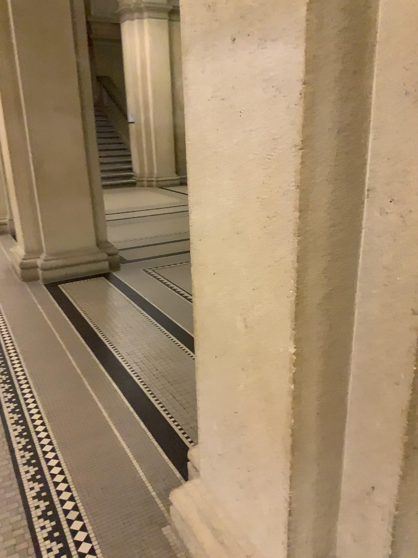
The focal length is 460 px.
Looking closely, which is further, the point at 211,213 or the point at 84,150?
the point at 84,150

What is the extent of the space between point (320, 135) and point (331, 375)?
59 cm

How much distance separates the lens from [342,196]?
3.40 feet

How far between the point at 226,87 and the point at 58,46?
157 inches

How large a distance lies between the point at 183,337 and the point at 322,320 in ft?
8.34

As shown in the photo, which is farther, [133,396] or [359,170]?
[133,396]

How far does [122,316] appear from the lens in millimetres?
3963

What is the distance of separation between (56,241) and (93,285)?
0.71 m

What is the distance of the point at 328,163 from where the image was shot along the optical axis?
99cm

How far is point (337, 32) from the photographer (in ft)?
2.99

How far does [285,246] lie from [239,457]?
739 mm

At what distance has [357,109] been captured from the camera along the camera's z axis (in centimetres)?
99

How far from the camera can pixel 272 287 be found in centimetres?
111

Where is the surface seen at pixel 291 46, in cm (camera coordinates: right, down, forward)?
(16, -45, 91)

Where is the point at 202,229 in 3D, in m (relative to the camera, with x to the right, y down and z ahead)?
(-0.02, -0.13, 1.38)

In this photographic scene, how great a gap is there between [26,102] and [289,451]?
4308 millimetres

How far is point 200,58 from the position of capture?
122 centimetres

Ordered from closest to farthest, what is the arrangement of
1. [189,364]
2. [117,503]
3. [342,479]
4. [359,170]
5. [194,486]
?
[359,170] → [342,479] → [194,486] → [117,503] → [189,364]

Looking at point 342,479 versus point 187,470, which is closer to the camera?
point 342,479

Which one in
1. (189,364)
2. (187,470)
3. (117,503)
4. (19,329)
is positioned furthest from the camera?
(19,329)

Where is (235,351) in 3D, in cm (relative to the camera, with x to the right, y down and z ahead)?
(8, 22, 132)

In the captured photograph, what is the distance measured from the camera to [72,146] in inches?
187

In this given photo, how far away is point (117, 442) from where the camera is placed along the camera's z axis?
7.82 feet
